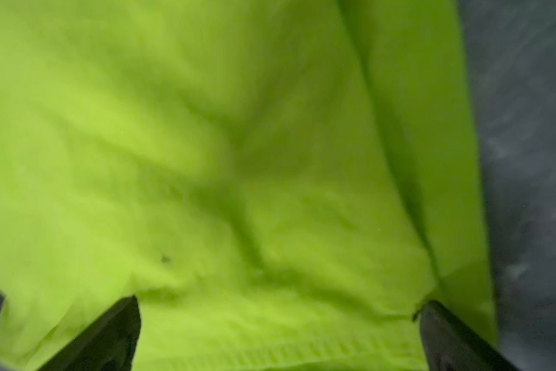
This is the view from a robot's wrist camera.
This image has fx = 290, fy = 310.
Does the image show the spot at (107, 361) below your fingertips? yes
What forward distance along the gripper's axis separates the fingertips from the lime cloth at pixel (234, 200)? about 0.040 metres
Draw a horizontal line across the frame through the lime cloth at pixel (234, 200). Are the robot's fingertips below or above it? below
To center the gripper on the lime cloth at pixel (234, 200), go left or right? left
